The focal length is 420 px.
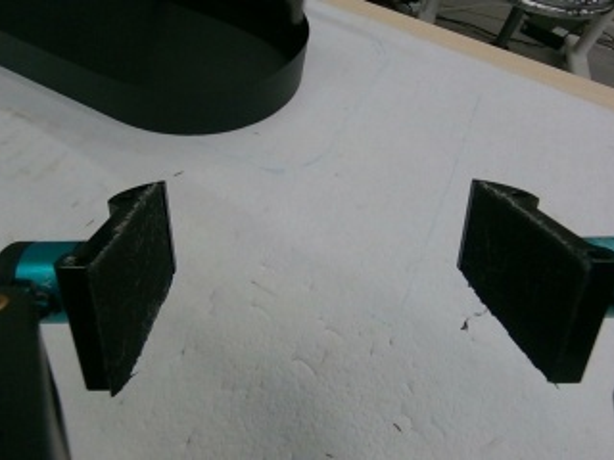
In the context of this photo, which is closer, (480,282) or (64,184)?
(480,282)

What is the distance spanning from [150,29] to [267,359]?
0.258 meters

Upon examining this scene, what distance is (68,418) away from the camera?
14.3 centimetres

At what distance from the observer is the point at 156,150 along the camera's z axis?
0.228 m

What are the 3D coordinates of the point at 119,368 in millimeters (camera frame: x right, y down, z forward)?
(-36, 27, 78)

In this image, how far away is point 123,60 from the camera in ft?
0.893

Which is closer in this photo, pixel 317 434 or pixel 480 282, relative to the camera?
pixel 480 282

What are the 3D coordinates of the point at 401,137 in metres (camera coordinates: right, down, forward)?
(0.059, -0.059, 0.266)

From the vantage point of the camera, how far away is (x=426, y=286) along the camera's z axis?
0.201 meters

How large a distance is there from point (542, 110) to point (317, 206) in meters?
0.198

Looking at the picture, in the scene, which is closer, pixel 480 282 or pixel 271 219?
pixel 480 282

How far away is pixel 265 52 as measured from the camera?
0.299m

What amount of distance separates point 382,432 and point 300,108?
0.193m

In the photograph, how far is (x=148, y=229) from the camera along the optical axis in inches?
3.74

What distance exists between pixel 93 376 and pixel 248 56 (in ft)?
0.873

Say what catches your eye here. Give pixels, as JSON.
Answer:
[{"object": "tray", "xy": [165, 91]}]

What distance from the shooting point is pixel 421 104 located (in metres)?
0.290

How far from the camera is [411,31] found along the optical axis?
35.8cm
